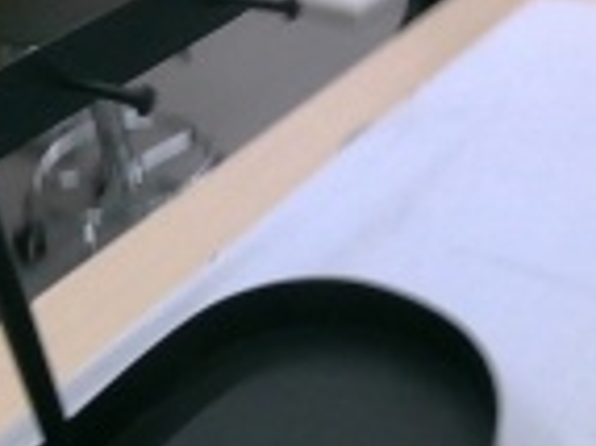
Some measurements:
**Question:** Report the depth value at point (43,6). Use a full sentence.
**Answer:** Along the camera's viewing axis, point (43,6) is 134.7 cm out.

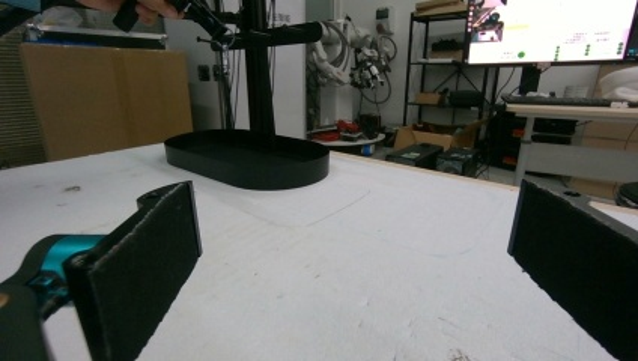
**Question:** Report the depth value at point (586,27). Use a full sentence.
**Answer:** Along the camera's viewing axis, point (586,27) is 133.4 cm out.

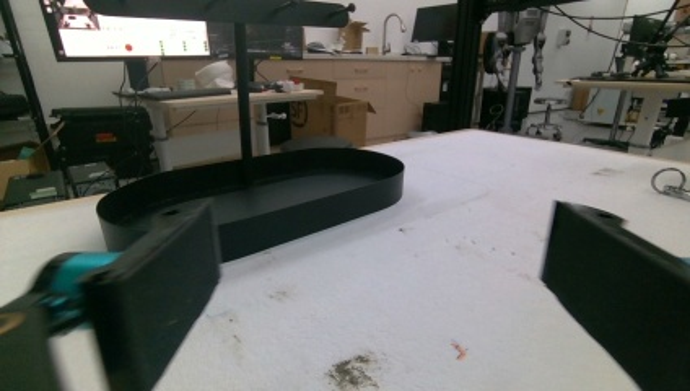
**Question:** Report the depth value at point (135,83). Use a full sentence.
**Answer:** Along the camera's viewing axis, point (135,83) is 161.1 cm out.

